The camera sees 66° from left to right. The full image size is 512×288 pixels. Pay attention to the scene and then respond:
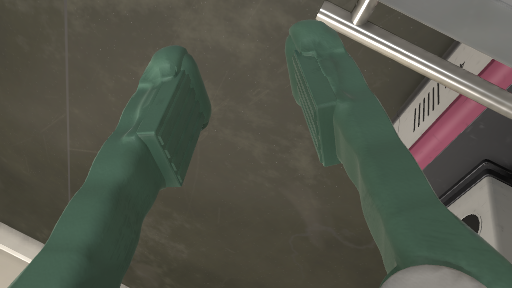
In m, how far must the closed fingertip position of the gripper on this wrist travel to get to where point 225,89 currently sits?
0.810

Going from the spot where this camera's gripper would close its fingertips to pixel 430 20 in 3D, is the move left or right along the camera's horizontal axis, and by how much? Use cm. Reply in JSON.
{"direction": "right", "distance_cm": 6.6}

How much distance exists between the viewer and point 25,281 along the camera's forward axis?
0.250ft

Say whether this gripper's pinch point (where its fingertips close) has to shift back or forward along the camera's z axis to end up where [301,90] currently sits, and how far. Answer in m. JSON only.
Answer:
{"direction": "back", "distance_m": 0.019}

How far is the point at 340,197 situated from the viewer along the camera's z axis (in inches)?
40.82

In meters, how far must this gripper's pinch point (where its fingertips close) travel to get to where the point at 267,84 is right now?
0.761

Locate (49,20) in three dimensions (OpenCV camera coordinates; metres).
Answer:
(-0.507, -0.303, 0.975)

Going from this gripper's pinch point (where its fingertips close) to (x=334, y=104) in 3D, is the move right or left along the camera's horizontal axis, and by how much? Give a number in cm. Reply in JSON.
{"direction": "right", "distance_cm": 2.2}

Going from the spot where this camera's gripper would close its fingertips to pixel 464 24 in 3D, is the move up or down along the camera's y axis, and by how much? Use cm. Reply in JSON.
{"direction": "up", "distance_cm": 1.8}

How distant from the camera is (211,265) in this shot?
58.49 inches

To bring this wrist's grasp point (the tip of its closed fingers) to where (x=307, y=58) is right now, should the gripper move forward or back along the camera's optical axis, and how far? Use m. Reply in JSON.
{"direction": "back", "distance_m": 0.021}

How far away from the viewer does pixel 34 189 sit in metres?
1.559

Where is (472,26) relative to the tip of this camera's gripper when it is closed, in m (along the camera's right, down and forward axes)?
(0.079, -0.018, 0.005)

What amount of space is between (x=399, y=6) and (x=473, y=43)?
0.097 ft

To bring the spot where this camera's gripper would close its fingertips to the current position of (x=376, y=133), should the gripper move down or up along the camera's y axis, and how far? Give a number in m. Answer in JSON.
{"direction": "down", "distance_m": 0.021}

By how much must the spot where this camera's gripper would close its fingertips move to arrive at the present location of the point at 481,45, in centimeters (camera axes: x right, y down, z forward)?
(8.4, -1.2, 0.8)

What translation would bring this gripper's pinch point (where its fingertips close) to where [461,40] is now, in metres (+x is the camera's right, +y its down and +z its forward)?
(0.077, -0.014, 0.009)

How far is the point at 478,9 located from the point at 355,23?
7.7 centimetres

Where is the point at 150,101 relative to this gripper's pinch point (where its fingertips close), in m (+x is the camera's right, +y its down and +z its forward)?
(-0.027, 0.011, -0.021)
